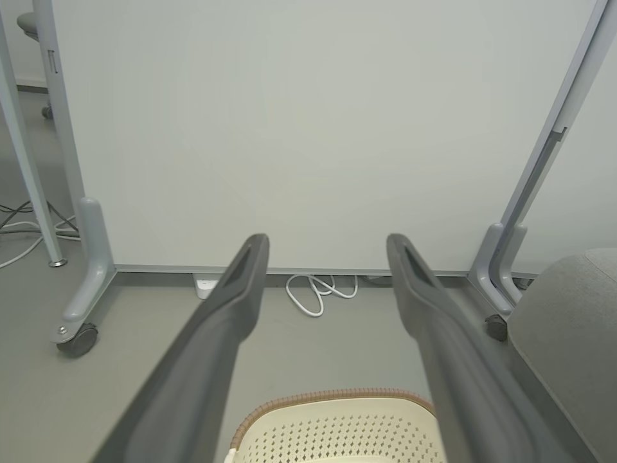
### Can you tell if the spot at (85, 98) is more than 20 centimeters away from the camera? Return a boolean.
True

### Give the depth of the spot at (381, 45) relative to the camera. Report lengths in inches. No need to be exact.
21 inches, roughly.

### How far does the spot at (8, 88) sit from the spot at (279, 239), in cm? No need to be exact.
Approximately 64 centimeters.

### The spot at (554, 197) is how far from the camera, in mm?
About 755 millimeters from the camera.

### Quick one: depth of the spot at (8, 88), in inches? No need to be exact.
26 inches.

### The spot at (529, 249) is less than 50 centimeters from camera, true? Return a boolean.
False

